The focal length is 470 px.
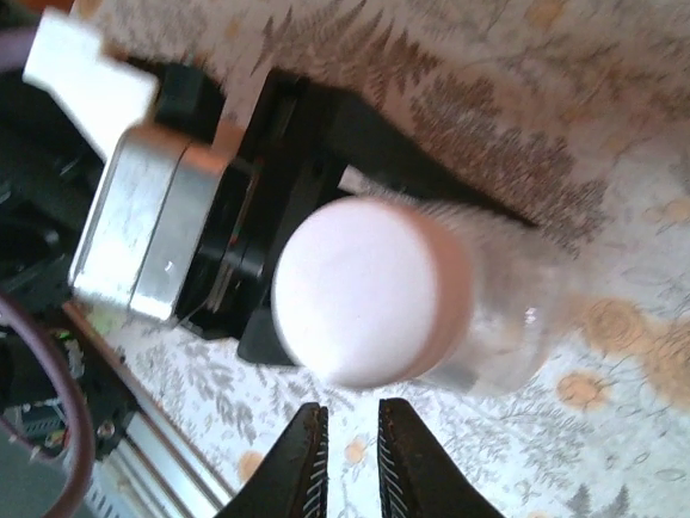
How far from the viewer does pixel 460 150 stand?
29.3 cm

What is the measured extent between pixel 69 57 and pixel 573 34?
268 mm

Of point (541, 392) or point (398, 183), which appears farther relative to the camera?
point (541, 392)

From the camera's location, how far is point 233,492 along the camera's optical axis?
0.352 m

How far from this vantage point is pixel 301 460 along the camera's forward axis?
6.6cm

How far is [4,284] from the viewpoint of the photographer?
20.8 centimetres

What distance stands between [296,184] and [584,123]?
0.192 m

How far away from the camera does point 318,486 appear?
0.077 m

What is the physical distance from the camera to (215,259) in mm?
156

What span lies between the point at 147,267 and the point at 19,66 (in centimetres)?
6.0

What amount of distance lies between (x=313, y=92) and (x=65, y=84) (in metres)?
0.075

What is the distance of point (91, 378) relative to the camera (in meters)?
0.420

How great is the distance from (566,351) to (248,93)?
29.9 cm

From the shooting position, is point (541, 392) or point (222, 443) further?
point (222, 443)

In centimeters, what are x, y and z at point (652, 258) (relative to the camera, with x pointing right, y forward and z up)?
(16.0, 24.1, 0.0)

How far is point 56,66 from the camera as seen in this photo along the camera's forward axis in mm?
103

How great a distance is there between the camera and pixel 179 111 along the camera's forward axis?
4.10 inches

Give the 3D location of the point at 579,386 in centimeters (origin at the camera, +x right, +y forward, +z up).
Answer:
(12.8, 25.2, -6.9)

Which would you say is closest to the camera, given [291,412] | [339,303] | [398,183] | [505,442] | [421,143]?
[339,303]

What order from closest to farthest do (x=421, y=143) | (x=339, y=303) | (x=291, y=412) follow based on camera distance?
1. (x=339, y=303)
2. (x=421, y=143)
3. (x=291, y=412)

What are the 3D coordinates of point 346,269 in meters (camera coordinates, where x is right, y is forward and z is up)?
(0.000, 0.091, -0.002)

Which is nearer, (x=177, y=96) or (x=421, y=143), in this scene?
(x=177, y=96)

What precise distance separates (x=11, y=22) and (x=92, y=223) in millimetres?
93
